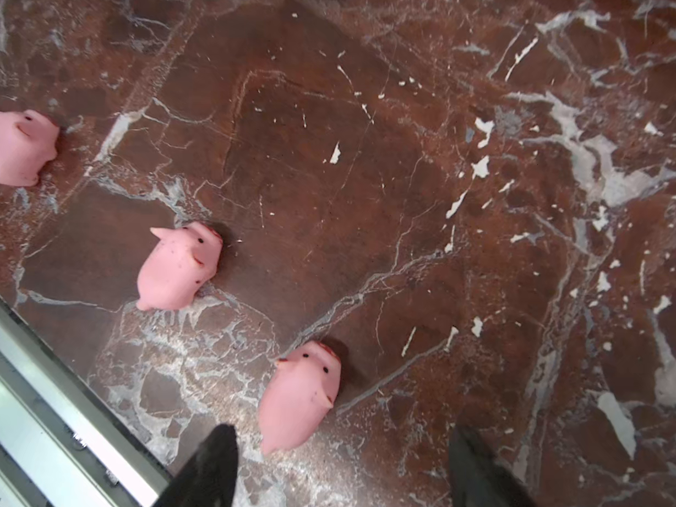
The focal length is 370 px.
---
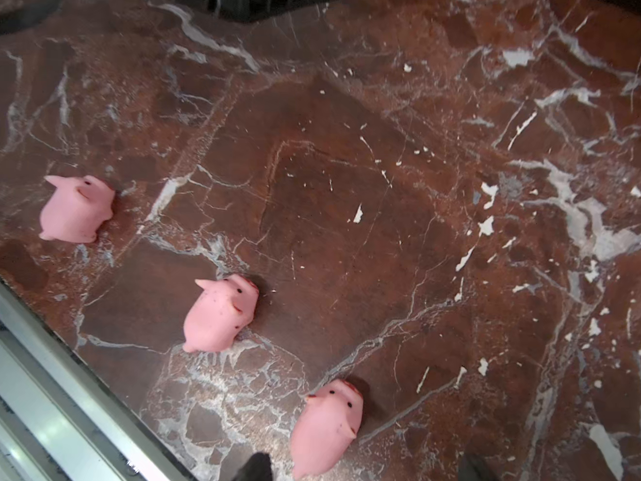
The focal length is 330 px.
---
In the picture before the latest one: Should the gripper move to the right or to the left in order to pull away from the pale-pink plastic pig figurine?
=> Right
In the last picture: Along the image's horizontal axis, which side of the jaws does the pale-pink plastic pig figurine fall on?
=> Left
